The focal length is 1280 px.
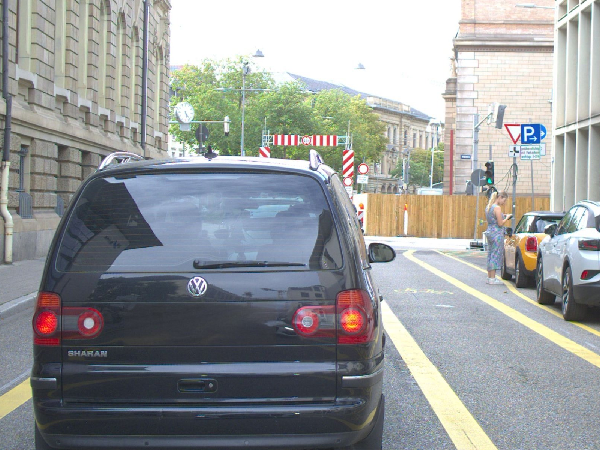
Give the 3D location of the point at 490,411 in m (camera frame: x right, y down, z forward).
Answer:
(1.41, 1.37, 9.46)

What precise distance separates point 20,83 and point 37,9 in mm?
3698

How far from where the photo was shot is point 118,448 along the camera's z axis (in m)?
5.79

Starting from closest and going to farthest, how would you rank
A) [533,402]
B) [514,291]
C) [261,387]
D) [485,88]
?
[261,387] < [533,402] < [514,291] < [485,88]

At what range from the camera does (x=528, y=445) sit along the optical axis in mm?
8144

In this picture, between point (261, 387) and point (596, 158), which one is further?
point (596, 158)

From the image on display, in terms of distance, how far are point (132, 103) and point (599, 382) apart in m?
33.3

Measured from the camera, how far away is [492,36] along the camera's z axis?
64.1 m

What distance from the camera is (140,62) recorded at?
43.7 m

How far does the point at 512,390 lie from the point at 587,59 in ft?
111

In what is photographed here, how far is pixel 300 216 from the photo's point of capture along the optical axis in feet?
19.3

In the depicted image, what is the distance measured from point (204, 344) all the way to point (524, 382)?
562 cm

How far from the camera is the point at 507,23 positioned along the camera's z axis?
64151 millimetres

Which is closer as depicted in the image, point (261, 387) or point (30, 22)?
point (261, 387)

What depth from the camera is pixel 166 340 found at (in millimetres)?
5860

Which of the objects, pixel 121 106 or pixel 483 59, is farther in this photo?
pixel 483 59

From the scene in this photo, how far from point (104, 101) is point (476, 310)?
2064 cm

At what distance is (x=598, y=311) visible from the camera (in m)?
16.8

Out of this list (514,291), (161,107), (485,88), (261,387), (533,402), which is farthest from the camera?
(485,88)

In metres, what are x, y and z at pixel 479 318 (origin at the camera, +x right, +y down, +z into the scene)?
(2.38, 1.23, 16.98)

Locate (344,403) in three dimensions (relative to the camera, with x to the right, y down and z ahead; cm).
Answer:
(20, 81, 587)

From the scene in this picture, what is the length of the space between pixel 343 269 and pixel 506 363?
6765 mm

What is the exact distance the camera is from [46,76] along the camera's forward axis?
28781 millimetres
